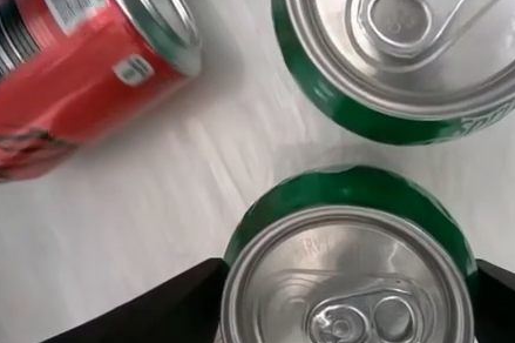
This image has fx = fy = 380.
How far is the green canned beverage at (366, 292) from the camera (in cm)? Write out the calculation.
Actual span ≈ 5.5 cm
Endpoints: (226, 291), (468, 294)
Span in pixels = √((468 − 226)² + (294 − 291)²) = 242 px
Depth = focal length × actual span / span in pixels = 380 × 5.5 / 242 = 8.6 cm
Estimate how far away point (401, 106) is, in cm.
7.0
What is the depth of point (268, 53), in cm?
19.0
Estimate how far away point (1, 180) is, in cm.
18.0
